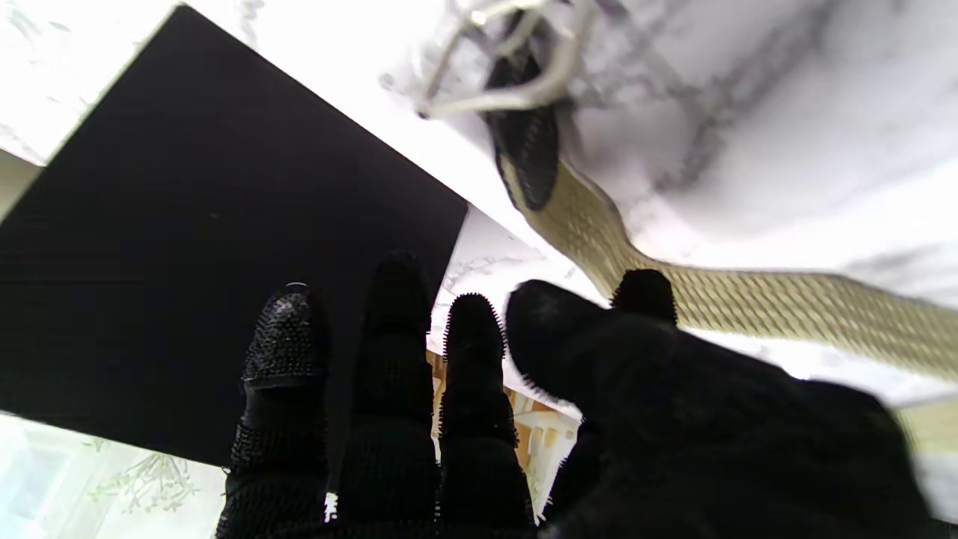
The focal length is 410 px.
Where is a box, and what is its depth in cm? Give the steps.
Pixel: (188, 224)
Edge pixels: (105, 437), (334, 108)
Apparent size = √((334 − 105)² + (437 − 108)²) = 401 px
Physical size ≈ 14.2 cm
Depth = focal length × physical size ÷ apparent size = 410 × 14.2 ÷ 401 = 14.5 cm
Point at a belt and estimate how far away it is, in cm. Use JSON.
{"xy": [749, 299], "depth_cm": 18.5}
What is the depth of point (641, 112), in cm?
13.4
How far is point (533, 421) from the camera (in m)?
1.186
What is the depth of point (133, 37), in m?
0.173
